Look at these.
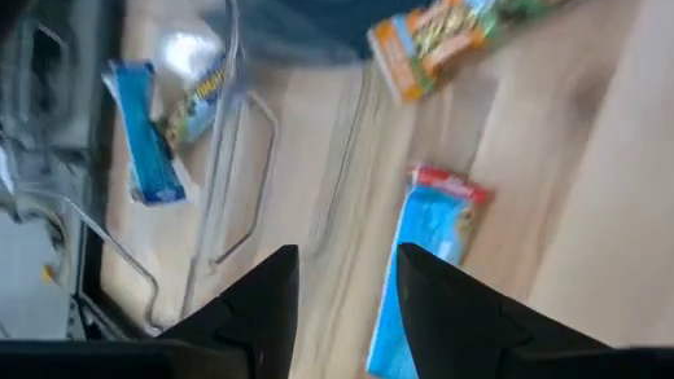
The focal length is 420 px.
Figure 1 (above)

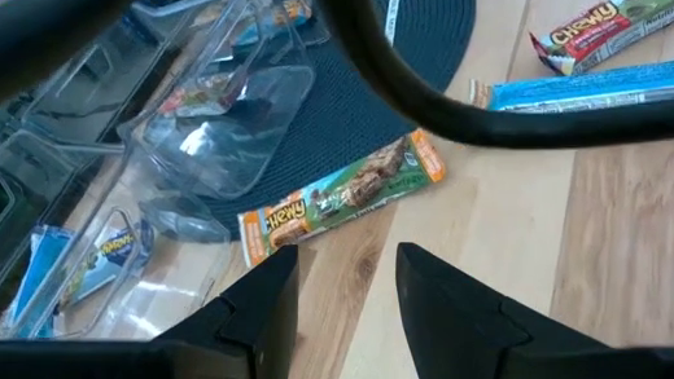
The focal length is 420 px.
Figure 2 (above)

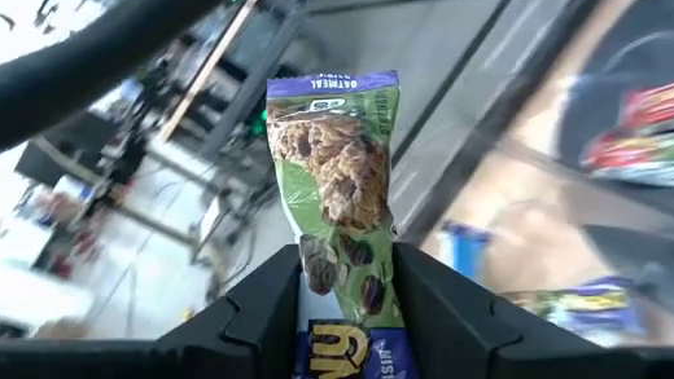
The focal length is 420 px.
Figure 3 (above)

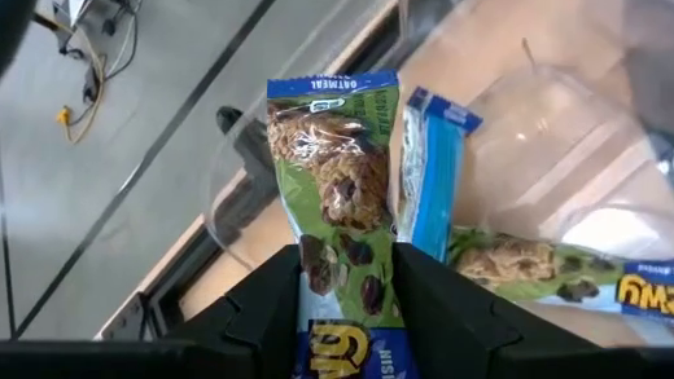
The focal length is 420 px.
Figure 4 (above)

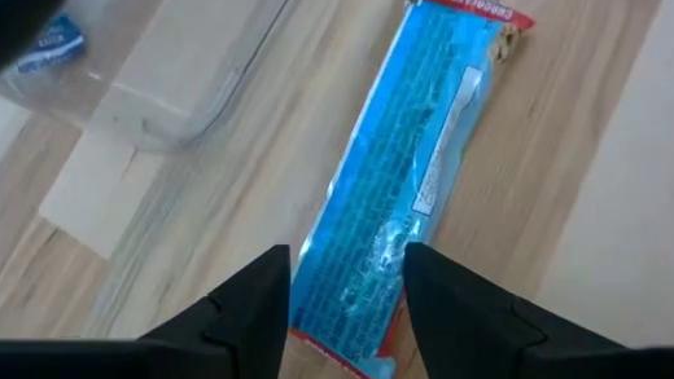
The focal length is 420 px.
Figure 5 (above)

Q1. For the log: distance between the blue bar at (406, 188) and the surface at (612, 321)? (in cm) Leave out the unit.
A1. 6.4

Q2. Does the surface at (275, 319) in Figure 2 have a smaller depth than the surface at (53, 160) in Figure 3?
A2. Yes.

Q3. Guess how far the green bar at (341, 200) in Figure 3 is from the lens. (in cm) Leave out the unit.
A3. 9.9

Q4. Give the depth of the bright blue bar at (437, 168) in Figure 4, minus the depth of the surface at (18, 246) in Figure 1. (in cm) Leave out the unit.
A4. -277.3

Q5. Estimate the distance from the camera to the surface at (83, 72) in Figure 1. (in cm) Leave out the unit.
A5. 39.8

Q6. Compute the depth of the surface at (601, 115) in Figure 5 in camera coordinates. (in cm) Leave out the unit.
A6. 12.8

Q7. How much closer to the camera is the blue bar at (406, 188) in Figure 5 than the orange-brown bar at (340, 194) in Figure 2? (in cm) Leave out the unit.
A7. 14.5

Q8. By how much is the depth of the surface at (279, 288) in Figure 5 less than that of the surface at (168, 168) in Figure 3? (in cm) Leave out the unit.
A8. 317.8

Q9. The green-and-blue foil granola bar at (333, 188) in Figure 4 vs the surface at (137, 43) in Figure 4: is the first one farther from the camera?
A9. No.

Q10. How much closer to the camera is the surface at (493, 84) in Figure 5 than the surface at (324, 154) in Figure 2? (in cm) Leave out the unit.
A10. 17.5

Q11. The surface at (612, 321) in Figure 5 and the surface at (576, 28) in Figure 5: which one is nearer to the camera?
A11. surface at (612, 321) in Figure 5

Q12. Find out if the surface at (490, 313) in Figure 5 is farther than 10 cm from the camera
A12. No.

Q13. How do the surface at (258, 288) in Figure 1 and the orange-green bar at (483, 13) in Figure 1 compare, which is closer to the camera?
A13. surface at (258, 288) in Figure 1

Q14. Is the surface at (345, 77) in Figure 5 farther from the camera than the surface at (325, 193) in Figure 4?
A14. Yes.

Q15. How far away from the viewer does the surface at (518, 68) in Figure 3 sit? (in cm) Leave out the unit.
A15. 43.7

